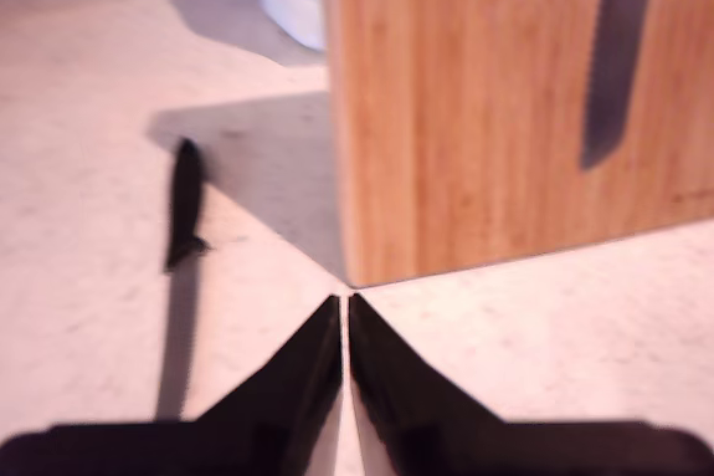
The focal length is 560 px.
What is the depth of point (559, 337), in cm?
30.7
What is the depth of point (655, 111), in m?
0.32
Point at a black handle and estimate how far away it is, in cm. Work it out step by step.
Position in the image: (184, 206)
Opposite edges: (171, 204), (202, 206)
Span in the image = √((202 - 171)² + (206 - 204)²) = 31 px
Actual span ≈ 2.0 cm
Depth = focal length × actual span / span in the image = 560 × 2.0 / 31 = 36.1 cm
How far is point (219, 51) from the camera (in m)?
0.51
